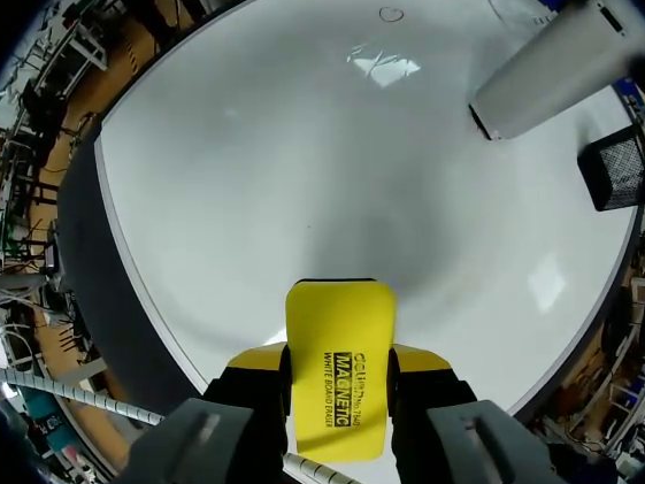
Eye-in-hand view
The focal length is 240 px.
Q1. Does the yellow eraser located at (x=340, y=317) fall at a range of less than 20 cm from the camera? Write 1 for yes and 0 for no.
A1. 1

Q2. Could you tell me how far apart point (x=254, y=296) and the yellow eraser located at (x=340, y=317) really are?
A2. 10.2 cm

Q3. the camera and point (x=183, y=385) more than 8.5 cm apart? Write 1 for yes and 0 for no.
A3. 1

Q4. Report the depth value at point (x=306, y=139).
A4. 17.3 cm

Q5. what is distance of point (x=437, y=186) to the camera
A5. 16.2 cm

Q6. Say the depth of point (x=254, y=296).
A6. 17.3 cm

